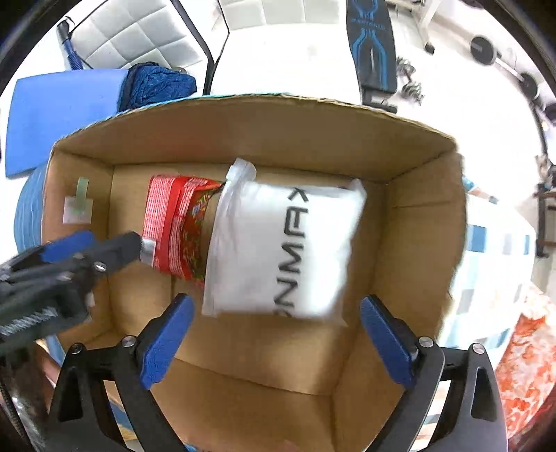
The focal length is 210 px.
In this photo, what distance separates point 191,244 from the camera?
19.5 centimetres

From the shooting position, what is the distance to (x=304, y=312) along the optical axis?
155 mm

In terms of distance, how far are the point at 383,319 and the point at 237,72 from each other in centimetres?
60.6

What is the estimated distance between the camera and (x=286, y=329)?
0.21m

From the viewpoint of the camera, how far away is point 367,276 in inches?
7.63

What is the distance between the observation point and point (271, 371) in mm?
218

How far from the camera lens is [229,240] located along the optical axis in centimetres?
16.2

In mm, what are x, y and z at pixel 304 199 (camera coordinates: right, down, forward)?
(18, -25, 152)

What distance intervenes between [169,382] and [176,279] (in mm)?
137

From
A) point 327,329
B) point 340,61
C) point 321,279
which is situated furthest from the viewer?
point 340,61

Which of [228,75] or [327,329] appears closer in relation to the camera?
[327,329]

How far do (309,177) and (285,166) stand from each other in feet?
0.08

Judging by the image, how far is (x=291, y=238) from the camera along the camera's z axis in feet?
0.50

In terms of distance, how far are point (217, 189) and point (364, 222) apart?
0.14m

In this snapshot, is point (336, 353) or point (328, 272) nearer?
point (328, 272)

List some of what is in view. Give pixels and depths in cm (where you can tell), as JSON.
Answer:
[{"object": "white quilted chair", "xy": [138, 31]}, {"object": "blue mat", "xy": [58, 104]}, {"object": "box", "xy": [417, 222]}, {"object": "white pouch", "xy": [285, 250], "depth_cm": 15.3}, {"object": "patterned cloth", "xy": [521, 364]}, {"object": "red packet", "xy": [173, 226], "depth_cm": 19.0}]

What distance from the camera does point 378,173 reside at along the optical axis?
0.533 ft

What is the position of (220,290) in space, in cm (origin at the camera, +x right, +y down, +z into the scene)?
(-4.8, 4.5, 16.6)
